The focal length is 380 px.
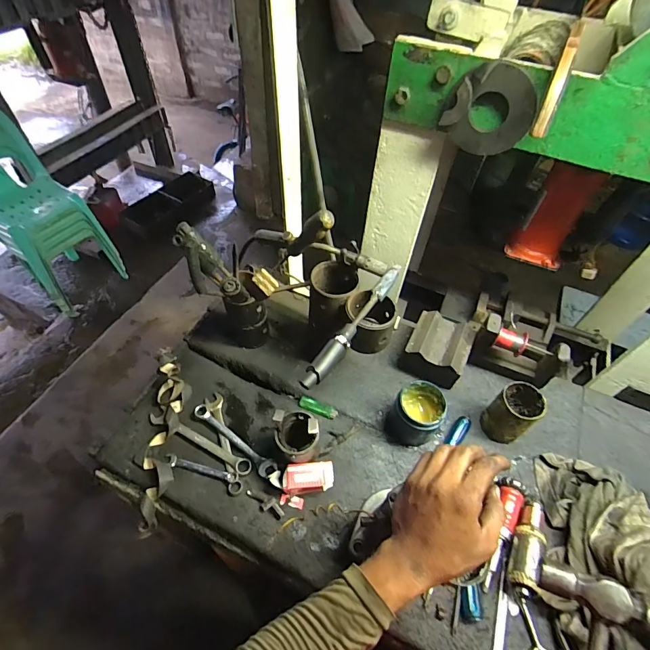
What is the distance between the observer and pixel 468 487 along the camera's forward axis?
1.177 feet

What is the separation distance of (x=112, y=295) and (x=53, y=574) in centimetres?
165.5

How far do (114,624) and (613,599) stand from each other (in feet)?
4.851

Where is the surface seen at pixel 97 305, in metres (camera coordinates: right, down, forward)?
(-1.447, -0.123, 2.430)

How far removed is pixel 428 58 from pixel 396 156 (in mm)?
180

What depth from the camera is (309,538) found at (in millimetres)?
654

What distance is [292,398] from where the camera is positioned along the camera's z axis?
2.682 feet

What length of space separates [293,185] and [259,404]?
441mm

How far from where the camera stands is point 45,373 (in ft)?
6.856

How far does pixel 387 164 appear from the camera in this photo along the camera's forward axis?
800 millimetres

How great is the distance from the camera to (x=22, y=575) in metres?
1.287

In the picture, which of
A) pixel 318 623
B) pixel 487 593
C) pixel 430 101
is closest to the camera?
pixel 318 623

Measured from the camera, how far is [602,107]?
57.4cm

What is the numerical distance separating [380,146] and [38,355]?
2.281 metres

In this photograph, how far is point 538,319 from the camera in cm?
111.4

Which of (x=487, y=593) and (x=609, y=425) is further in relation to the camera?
(x=609, y=425)

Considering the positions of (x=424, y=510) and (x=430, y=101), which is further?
(x=430, y=101)

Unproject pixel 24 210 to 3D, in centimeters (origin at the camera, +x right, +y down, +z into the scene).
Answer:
(-162.4, -62.1, 207.0)

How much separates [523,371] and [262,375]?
56.1 cm

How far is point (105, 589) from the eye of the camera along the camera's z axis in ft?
4.209

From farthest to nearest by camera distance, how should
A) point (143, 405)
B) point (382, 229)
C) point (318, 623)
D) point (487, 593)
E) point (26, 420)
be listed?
point (26, 420), point (382, 229), point (143, 405), point (487, 593), point (318, 623)

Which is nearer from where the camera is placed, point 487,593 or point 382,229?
point 487,593

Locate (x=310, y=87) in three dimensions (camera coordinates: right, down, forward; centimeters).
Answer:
(-9.3, -151.9, 245.0)
